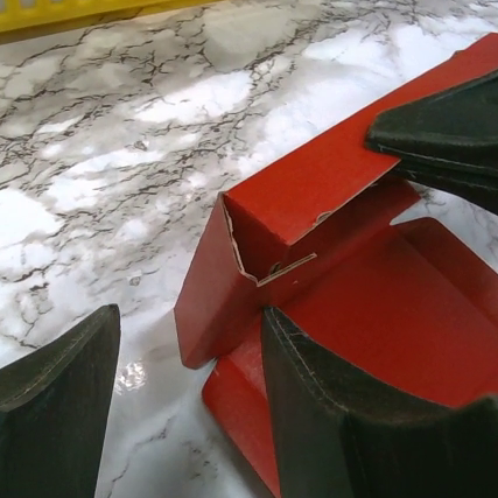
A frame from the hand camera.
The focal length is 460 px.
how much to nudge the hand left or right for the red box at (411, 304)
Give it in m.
Right: 0.099m
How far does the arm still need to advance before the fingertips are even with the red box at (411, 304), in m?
0.037m
